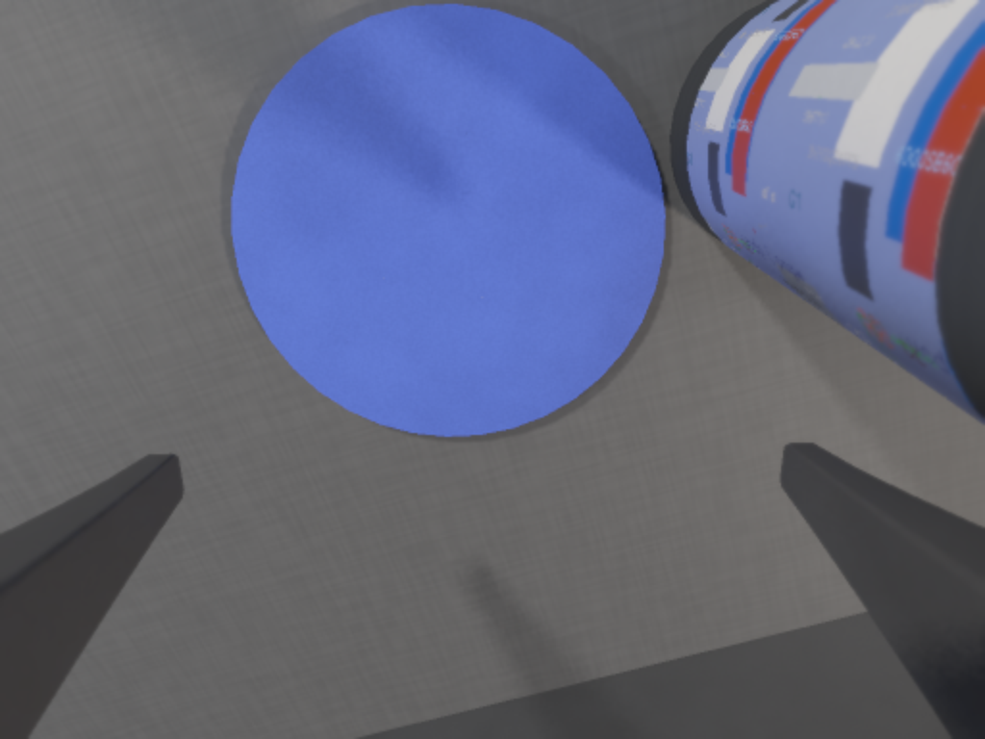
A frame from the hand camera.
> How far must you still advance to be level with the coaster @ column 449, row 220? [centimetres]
6
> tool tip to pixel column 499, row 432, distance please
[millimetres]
75
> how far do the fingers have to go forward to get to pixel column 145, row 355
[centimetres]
7
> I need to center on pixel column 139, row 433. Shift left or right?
left
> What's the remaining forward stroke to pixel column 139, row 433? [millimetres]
71
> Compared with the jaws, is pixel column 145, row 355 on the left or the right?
left
